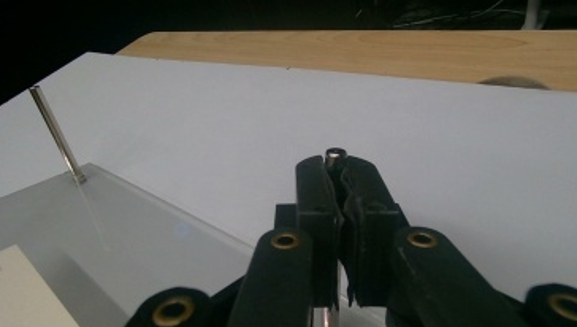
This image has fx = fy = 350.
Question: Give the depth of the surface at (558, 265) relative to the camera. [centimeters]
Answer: 11.2 centimeters

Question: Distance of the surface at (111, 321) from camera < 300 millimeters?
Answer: Yes

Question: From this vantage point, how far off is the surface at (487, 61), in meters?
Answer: 0.236 meters

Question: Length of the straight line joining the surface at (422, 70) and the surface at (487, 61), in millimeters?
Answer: 44 millimeters

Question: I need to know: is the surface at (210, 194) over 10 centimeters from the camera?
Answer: Yes

